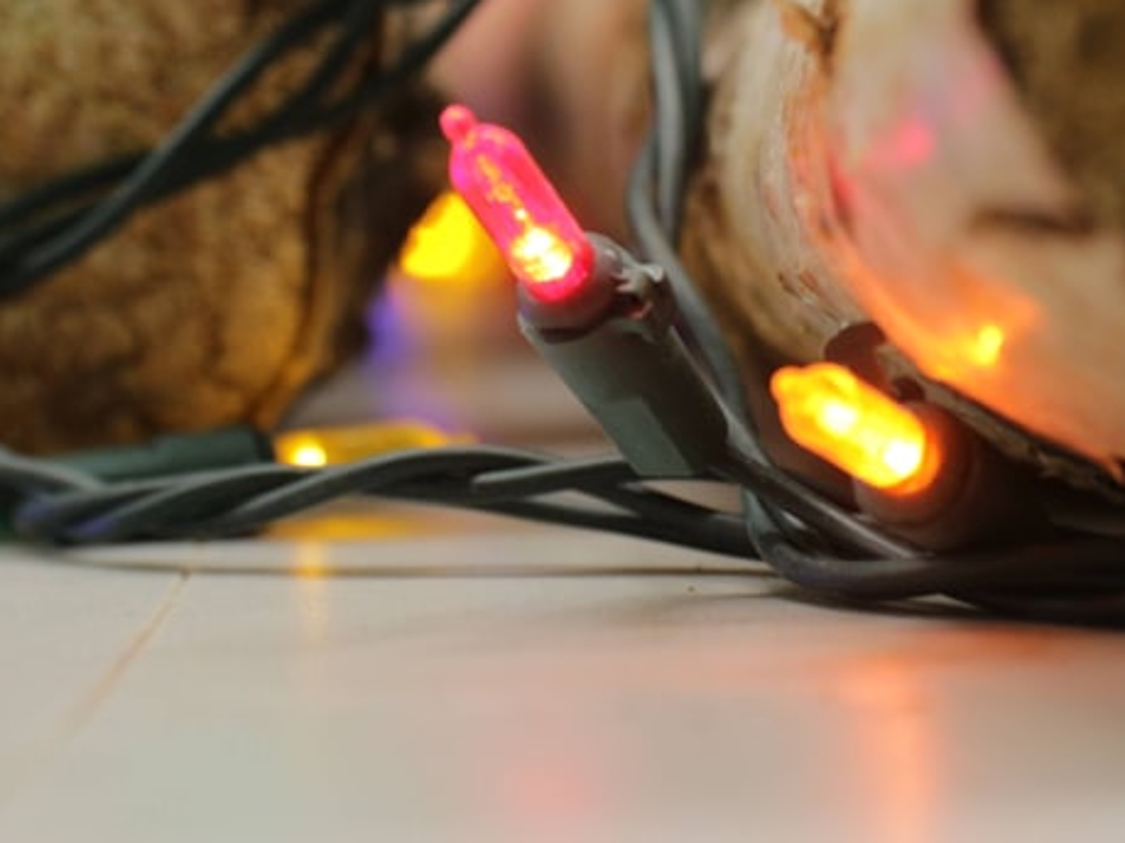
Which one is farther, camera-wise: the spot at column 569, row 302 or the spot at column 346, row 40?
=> spot at column 346, row 40
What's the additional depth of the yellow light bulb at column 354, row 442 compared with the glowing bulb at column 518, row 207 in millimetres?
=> 40
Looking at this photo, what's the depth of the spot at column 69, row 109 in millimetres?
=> 221
